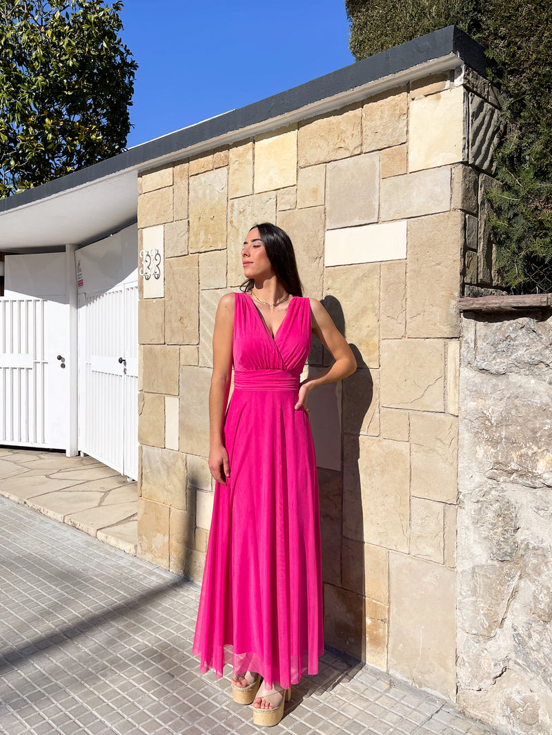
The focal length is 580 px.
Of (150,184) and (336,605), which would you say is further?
(150,184)

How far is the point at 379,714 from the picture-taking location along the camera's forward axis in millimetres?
2307

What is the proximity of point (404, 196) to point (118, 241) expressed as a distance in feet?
12.9

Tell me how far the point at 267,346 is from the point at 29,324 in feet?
19.1

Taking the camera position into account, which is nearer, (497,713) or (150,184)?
(497,713)

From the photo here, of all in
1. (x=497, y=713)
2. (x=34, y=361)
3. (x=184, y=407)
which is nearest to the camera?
(x=497, y=713)

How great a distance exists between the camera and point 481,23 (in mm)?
2795

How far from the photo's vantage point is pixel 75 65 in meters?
9.23

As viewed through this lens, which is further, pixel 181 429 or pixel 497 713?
pixel 181 429

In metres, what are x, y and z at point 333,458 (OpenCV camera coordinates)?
(0.27, 0.43, 2.74)

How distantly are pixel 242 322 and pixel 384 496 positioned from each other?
99cm

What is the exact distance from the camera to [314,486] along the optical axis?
2.36 m

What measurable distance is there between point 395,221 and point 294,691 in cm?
206

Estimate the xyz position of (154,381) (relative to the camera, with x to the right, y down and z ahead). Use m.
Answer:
(-0.79, 0.09, 3.78)

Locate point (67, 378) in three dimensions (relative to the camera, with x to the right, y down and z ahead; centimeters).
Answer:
(-249, 14, 697)

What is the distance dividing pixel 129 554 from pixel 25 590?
0.74m

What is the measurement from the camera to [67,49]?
9.14 m

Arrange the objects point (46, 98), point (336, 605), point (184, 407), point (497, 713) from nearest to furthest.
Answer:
point (497, 713), point (336, 605), point (184, 407), point (46, 98)

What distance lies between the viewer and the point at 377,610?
2.58m

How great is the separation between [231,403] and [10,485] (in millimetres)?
4215

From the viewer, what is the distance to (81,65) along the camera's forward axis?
9.48 meters

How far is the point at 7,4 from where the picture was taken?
30.6 ft

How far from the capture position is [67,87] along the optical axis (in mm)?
9445
